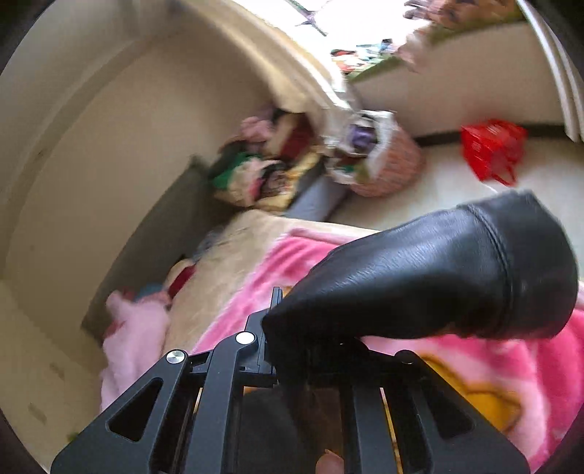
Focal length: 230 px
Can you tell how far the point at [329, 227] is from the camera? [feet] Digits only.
2.0
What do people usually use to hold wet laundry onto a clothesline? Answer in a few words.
Clothespins, also called pegs
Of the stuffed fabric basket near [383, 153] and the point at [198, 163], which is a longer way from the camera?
point at [198, 163]
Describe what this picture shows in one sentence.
A black gripper is over a bed with a colourful pink and yellow cover, with a dark piece of fabric at its jaws and piles of cloth items in the room behind.
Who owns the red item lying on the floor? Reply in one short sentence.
I can't tell from the photo who owns it.
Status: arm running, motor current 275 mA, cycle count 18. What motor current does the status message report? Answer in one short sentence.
The reported motor current is 275 mA.
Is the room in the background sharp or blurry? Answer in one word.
Blurry
